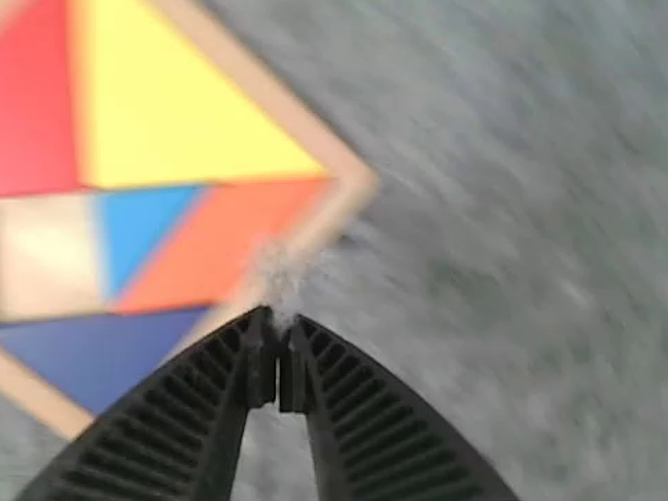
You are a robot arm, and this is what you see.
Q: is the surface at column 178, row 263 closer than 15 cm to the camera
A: No.
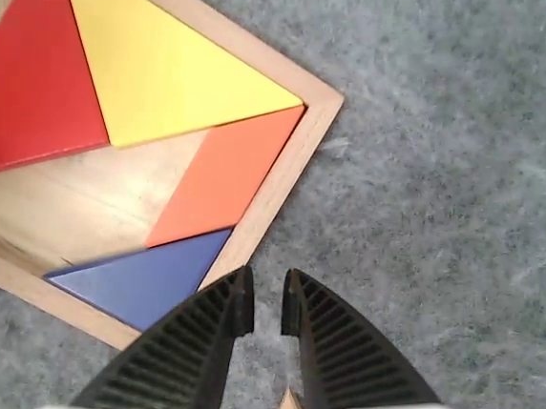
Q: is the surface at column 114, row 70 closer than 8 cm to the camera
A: No.
